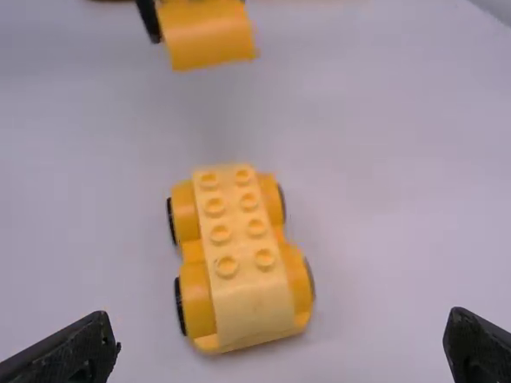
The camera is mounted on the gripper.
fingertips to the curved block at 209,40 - 10.3cm
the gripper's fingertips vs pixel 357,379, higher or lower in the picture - higher
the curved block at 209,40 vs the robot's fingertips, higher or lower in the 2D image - higher
